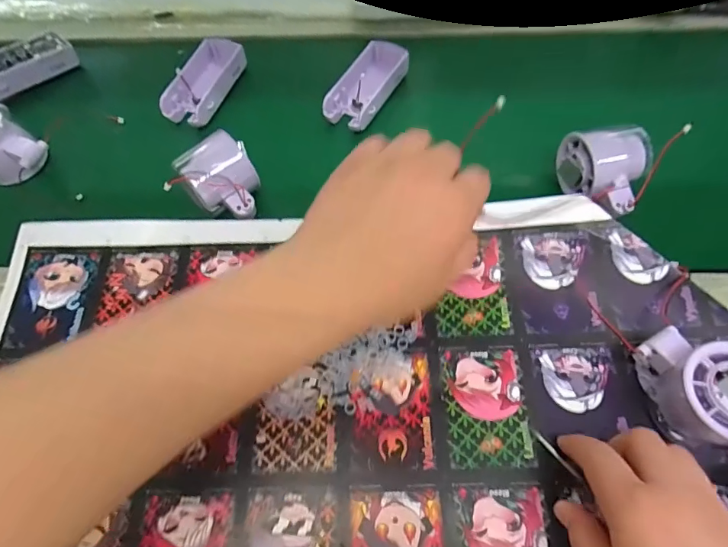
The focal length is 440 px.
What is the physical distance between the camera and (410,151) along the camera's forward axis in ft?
0.755

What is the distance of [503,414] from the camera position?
0.310 meters

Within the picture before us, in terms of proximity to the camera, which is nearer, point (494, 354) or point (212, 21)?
point (494, 354)

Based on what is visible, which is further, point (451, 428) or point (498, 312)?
point (498, 312)

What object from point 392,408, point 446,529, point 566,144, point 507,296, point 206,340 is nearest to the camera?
point 206,340

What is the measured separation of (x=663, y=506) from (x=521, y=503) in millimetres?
90

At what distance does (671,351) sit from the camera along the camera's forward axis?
0.286 m

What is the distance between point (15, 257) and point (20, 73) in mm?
252

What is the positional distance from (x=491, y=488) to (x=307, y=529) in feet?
0.399

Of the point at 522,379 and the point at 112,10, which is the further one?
the point at 112,10

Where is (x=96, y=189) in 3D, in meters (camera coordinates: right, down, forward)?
(-0.285, -0.090, 0.472)

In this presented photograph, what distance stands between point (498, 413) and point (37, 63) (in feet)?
1.969

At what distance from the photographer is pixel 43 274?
370 millimetres

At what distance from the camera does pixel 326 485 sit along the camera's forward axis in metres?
0.295

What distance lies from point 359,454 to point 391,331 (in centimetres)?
8.9

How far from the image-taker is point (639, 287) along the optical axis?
339 millimetres

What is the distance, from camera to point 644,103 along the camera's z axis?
63.2 centimetres

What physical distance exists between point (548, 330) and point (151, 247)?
32.9 centimetres

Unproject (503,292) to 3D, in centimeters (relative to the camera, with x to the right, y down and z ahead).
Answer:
(10.9, 1.5, 34.8)

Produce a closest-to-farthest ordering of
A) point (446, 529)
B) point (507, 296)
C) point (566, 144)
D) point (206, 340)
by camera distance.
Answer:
point (206, 340) < point (446, 529) < point (507, 296) < point (566, 144)

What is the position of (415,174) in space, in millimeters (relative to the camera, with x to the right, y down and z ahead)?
(25, -48, 215)

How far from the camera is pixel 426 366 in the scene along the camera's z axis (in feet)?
1.077

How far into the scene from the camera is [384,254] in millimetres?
202
